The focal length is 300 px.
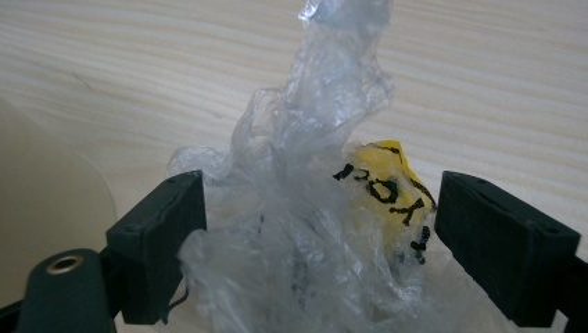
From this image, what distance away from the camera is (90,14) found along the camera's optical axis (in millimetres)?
213

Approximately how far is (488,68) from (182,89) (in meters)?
0.180

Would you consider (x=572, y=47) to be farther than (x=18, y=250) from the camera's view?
Yes

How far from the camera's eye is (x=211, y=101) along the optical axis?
0.560 ft

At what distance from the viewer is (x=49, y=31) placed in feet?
0.673

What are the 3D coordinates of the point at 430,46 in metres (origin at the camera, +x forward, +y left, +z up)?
(0.186, -0.085, 0.074)

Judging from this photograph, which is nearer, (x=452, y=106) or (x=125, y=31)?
(x=452, y=106)

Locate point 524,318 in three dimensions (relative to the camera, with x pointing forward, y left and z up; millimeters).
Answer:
(64, -50, -33)

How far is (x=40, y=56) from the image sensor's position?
7.64 inches

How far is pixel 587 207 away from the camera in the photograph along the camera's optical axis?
0.442 ft

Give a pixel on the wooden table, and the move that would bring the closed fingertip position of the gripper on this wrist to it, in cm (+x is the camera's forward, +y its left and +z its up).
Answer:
(139, 68), offset (7.3, 10.4, 6.7)

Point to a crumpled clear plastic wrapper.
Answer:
[291,264]

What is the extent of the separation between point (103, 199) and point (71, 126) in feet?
0.203

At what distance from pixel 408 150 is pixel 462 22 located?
0.360 feet

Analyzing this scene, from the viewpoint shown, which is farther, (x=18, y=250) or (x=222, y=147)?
(x=222, y=147)

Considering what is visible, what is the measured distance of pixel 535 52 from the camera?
18.1 centimetres

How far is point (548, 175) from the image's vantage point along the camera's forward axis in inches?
5.62

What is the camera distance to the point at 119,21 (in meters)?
0.208

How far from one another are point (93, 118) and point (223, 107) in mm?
74
